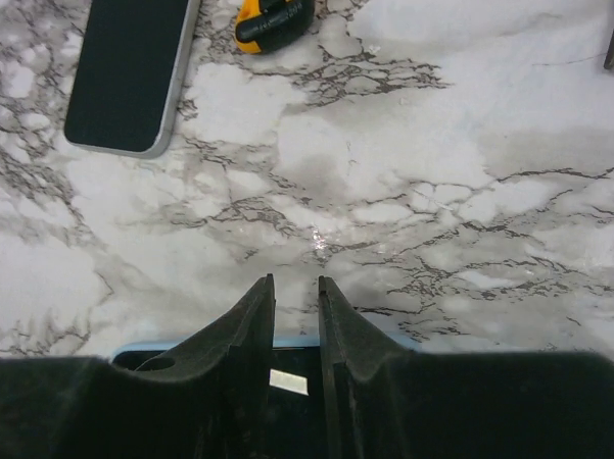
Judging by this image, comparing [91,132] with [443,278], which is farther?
[91,132]

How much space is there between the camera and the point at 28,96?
251 millimetres

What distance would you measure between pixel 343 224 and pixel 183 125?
0.336 ft

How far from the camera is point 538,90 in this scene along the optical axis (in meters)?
0.16

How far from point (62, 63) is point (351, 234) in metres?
0.21

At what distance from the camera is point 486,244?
157mm

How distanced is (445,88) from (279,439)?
164 mm

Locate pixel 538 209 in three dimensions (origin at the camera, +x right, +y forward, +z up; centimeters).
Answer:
(8.9, 15.3, 0.8)

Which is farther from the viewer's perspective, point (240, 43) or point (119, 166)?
point (119, 166)

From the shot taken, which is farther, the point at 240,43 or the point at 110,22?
the point at 110,22

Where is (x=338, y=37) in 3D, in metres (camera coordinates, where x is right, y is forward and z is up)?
(0.015, 0.188, 0.090)

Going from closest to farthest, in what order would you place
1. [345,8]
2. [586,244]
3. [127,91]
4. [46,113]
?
1. [586,244]
2. [345,8]
3. [127,91]
4. [46,113]

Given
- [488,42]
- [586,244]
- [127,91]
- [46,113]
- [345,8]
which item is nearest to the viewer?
[586,244]

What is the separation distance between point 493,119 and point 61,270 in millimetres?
234

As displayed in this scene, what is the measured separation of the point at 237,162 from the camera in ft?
0.65

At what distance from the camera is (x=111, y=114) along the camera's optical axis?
218 millimetres

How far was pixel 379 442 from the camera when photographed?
0.05m

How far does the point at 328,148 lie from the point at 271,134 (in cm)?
3.0

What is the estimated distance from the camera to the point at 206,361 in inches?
2.97

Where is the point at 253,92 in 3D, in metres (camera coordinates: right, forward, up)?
(-0.026, 0.199, 0.068)

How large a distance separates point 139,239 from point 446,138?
6.26 inches

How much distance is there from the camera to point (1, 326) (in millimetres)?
235

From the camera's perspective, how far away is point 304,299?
17.8 centimetres
